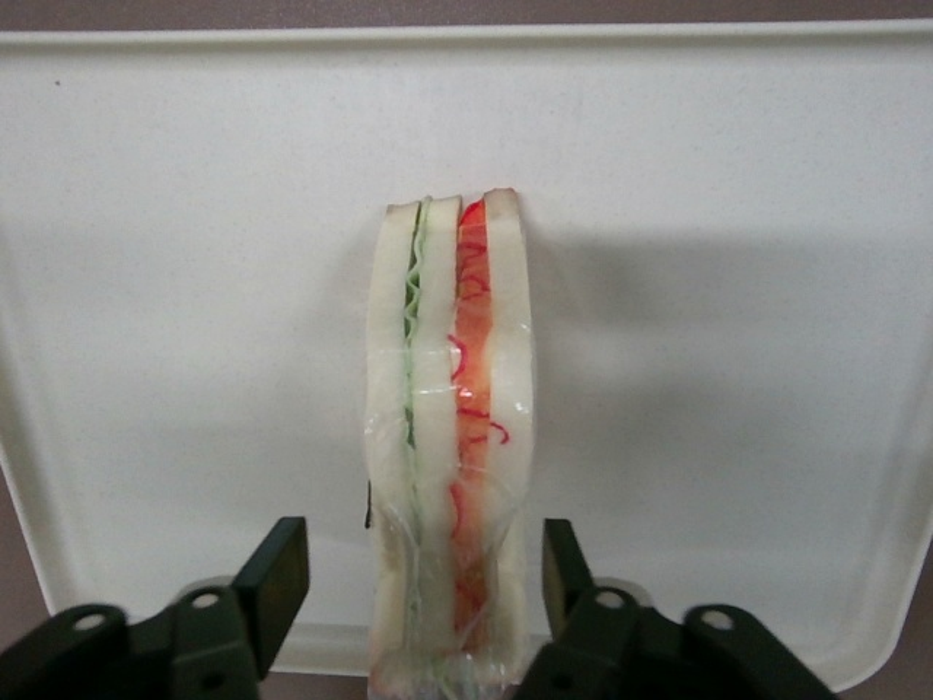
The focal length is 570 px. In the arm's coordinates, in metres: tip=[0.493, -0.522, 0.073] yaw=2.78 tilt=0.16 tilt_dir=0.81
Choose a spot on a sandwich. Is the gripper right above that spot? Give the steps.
Sandwich: at (448, 436)
Where the gripper would land: (428, 538)
Error right in the image: about 0.007 m
Error up in the image: about 0.033 m
Image right, in the arm's axes = (cos(yaw), sin(yaw)) = (cos(2.78), sin(2.78)) = (-0.935, 0.354)
Image up, in the arm's axes = (-sin(yaw), cos(yaw)) = (-0.354, -0.935)
Move = error right * image right + error up * image up = 0.007 * (-0.935, 0.354) + 0.033 * (-0.354, -0.935) = (-0.018, -0.028) m
Target = tip + move = (0.493, -0.522) + (-0.018, -0.028) = (0.475, -0.550) m
Length of the move = sqrt((-0.018)^2 + (-0.028)^2) = 0.033 m
Lined up (within 0.02 m)? 0.033 >= 0.02, so no
